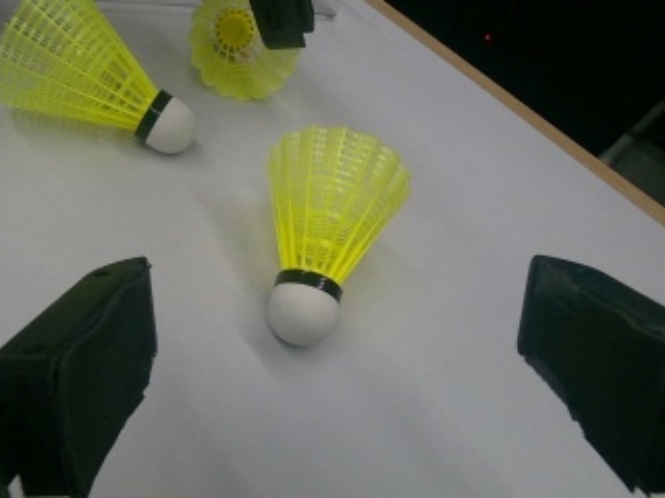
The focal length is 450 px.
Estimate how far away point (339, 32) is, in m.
0.405
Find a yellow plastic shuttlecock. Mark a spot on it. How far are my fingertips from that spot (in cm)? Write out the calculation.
Where the fingertips would meet: pixel (334, 275), depth ≈ 11.2 cm
Yellow plastic shuttlecock: pixel (337, 175), depth ≈ 18.0 cm
Ahead = object depth − fingertip depth = 18.0 − 11.2 = 6.8 cm
Right of the fingertips ≈ 0.7 cm
Down from the fingertips ≈ -3.6 cm
Straight-line distance = √(ahead² + right² + down²) = √(6.8² + 0.7² + (-3.6)²) = 7.7 cm
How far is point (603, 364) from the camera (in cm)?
7.3
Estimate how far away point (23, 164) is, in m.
0.194
